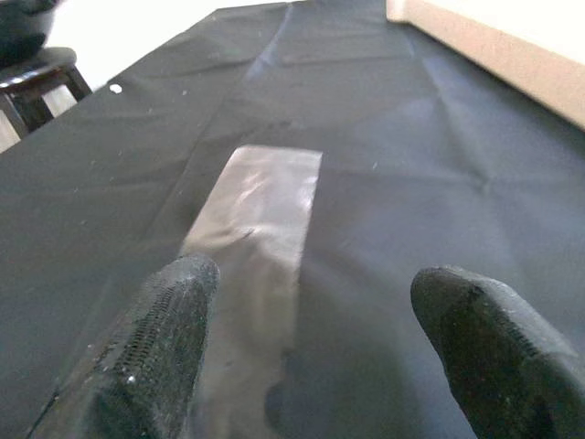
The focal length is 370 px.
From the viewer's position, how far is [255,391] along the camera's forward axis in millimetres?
110

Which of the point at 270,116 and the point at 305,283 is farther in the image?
the point at 270,116

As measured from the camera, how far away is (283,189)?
0.195m

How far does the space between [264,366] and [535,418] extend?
75 millimetres

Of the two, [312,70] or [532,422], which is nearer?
[532,422]

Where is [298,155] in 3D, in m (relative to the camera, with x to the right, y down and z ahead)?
(0.000, -0.039, 0.225)

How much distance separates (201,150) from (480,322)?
0.215 metres

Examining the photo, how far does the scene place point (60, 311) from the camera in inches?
6.12

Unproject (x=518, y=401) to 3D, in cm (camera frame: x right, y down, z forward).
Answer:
(3.8, 3.1, 6.5)

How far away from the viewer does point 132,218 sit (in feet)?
0.661

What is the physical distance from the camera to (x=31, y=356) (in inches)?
5.47

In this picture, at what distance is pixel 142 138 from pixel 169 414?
252 mm

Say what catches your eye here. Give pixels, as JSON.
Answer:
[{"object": "clear plastic strip", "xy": [260, 205]}]

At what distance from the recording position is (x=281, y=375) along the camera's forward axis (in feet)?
0.373

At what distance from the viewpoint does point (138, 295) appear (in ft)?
0.238

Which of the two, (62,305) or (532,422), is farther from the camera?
(62,305)

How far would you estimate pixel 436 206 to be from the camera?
17.6 cm

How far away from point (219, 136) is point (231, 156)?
3.8 cm
